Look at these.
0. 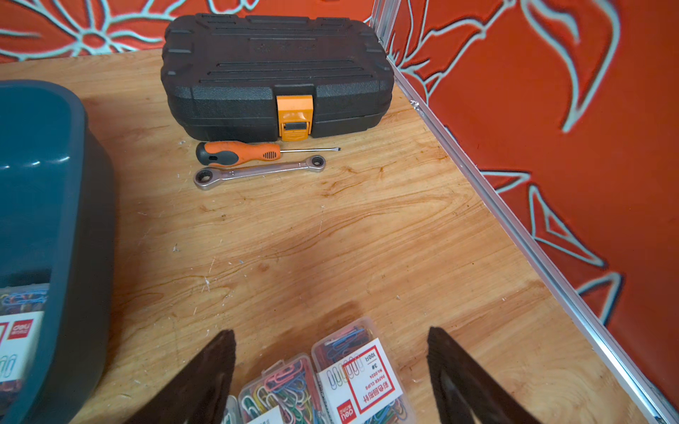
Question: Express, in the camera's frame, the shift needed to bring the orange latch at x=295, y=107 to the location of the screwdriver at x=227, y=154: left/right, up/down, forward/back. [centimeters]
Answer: Left: 7.0 centimeters; down: 4.4 centimeters; forward: 0.2 centimeters

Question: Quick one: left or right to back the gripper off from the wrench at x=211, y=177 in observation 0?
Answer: Right

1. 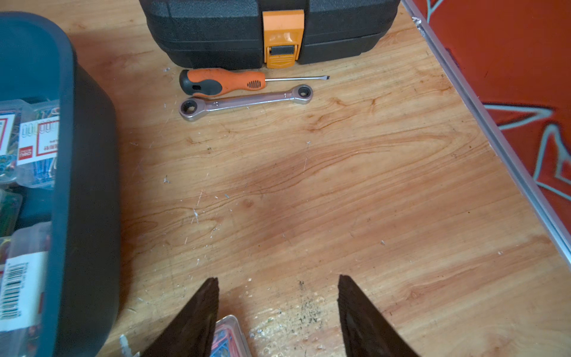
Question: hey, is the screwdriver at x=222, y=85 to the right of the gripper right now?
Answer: No

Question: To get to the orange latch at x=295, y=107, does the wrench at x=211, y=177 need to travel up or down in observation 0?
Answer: Up

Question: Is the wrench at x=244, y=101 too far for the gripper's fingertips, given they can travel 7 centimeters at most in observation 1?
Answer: Yes

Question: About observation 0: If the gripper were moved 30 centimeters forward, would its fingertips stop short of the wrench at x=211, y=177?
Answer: No

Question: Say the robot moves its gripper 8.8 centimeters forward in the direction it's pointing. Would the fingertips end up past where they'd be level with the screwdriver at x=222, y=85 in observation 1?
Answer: No

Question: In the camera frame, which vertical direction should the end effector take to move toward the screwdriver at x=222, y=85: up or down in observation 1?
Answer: Up

